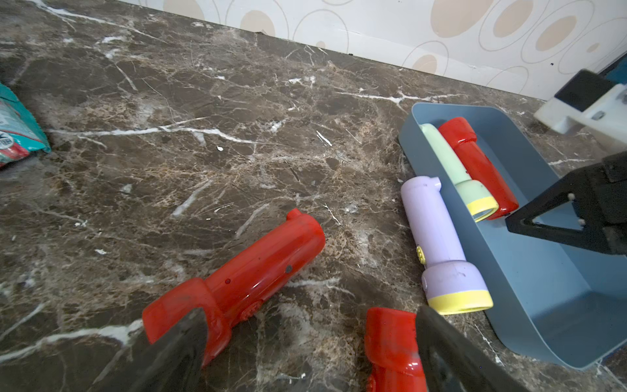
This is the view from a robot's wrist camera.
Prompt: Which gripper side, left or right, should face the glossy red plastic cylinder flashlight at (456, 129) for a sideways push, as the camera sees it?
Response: right

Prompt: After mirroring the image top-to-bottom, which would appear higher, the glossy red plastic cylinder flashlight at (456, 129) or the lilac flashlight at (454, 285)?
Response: the lilac flashlight

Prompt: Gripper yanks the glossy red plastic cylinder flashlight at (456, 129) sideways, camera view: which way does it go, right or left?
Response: left

